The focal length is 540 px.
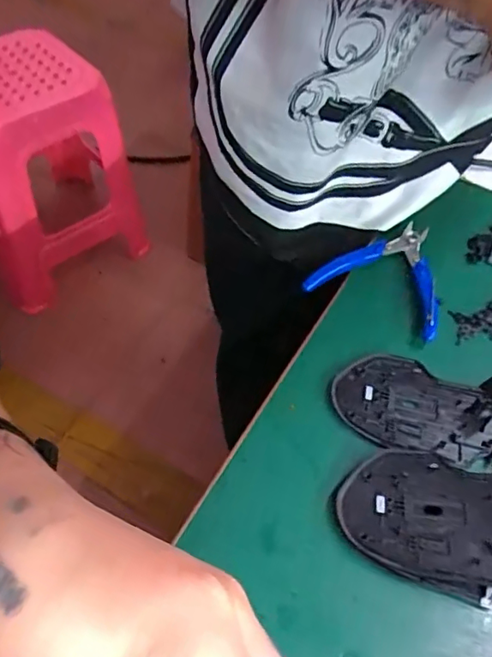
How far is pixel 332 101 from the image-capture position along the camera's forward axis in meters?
0.383

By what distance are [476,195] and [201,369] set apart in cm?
98.4

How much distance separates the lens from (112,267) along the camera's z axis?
143.0 cm

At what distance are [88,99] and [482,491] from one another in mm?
1022

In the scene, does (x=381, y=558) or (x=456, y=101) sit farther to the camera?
(x=456, y=101)

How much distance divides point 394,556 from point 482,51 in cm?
35.3

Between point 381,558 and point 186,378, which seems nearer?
point 381,558

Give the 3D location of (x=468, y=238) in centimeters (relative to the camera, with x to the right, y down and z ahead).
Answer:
(19.4, -7.9, 49.5)

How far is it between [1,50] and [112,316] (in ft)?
2.172

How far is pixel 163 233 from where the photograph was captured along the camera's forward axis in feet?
4.703

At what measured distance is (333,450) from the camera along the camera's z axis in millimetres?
365

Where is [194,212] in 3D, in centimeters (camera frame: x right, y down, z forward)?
(-13.5, -29.9, 140.3)

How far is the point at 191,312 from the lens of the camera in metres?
1.432

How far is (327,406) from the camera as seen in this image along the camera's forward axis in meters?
0.389

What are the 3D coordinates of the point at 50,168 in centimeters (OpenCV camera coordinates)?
(-54.0, -44.1, 147.2)

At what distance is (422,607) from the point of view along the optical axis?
0.312 metres

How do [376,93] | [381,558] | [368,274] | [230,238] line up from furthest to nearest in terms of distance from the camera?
[230,238] → [368,274] → [376,93] → [381,558]

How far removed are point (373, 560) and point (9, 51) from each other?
1.221 metres

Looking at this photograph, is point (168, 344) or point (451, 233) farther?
point (168, 344)

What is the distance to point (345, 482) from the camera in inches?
13.71

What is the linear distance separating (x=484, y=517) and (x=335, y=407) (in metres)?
0.111

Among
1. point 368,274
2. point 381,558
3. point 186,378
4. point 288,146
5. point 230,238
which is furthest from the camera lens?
point 186,378

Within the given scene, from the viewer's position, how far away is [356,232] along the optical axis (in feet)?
1.684
